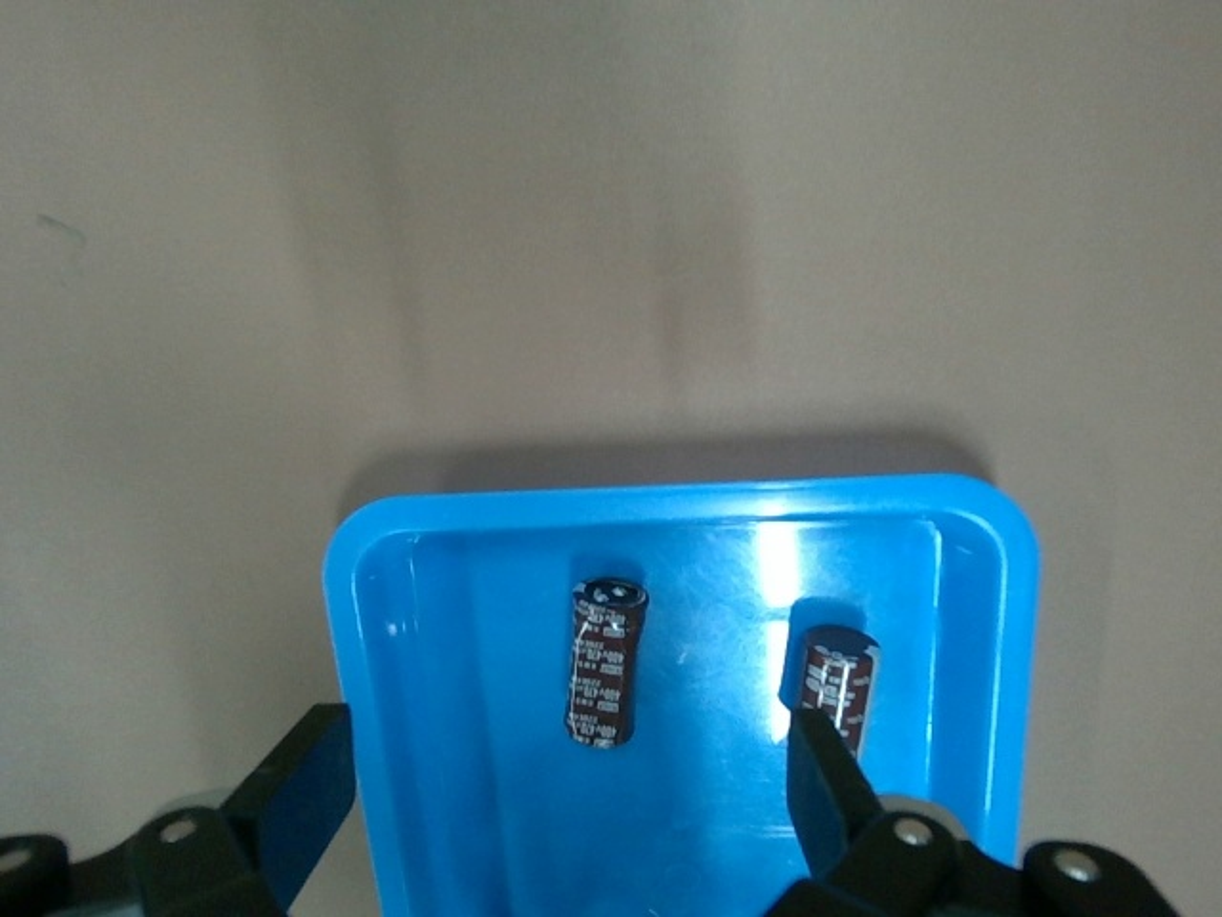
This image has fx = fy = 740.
[request] Does the capacitor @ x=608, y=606 exceed the width that fits between gripper fingers opened to 5.7 centimeters? Write 1 for yes and 0 for no.
[reply] 0
[request] Tell me whether the blue tray @ x=499, y=816 needs to go down or up in the image to reach the capacitor.
[reply] Up
